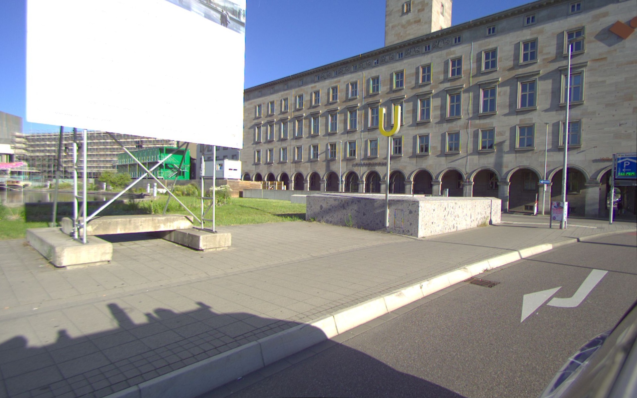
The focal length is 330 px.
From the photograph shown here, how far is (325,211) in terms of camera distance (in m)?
13.8

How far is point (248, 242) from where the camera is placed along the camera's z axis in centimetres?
837

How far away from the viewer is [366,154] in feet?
149

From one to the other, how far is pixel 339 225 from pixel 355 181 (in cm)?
3548

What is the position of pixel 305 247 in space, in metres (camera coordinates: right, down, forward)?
(-0.23, 1.23, 8.08)

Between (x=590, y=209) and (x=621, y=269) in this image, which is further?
(x=590, y=209)

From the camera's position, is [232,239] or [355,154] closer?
[232,239]

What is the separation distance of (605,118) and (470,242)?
97.4 ft

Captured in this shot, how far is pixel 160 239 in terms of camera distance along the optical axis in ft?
26.9

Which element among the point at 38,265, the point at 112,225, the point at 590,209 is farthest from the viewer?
the point at 590,209

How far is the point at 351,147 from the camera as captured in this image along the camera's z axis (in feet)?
179

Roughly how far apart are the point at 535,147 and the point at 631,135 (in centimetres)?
682

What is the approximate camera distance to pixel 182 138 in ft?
22.9

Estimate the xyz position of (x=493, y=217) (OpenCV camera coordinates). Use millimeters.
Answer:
(9858, 1180, 18083)

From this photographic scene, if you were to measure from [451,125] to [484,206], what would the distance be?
23951 millimetres

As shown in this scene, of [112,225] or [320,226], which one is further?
[320,226]

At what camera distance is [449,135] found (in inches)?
1497

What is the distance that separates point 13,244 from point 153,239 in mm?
2630

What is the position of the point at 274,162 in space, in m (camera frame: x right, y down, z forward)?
(-7.08, -5.56, 58.41)

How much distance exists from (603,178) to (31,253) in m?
41.8

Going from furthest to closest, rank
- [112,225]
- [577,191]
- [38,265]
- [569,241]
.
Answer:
[577,191] > [569,241] > [112,225] > [38,265]

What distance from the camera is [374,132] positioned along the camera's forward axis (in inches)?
1758

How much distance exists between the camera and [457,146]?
43.0 m
